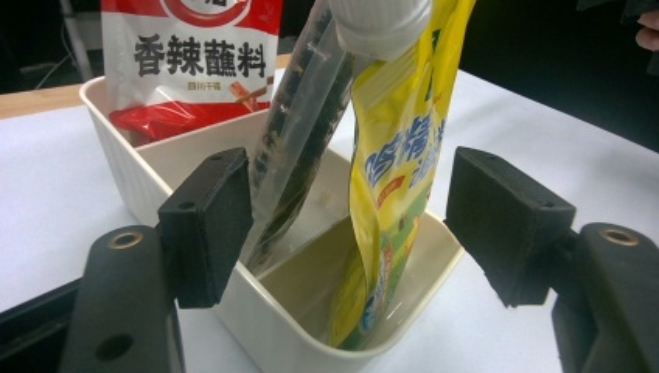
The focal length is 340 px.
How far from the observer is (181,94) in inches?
9.72

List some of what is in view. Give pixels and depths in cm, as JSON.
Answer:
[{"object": "smooth white plastic tub", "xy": [257, 310], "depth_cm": 12.7}]

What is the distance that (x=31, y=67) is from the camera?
1.583m

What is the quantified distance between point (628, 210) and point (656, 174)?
5.67 inches

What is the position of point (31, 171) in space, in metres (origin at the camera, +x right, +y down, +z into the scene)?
(-0.241, -0.012, 0.271)

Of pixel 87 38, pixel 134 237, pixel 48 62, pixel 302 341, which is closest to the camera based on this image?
pixel 134 237

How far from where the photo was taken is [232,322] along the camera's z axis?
6.74 inches

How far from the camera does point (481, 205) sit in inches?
3.56

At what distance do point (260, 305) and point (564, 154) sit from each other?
1.599 ft

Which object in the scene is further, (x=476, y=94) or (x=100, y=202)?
(x=476, y=94)

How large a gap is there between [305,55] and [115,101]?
0.495 feet

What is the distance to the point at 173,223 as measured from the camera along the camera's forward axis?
7.4 cm

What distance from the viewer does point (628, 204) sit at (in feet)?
1.263

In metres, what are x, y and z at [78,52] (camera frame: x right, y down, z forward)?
(-1.036, -0.557, 1.381)

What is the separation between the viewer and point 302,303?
206mm

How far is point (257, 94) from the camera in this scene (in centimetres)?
29.0

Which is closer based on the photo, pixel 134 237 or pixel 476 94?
pixel 134 237

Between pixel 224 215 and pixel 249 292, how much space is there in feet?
0.162
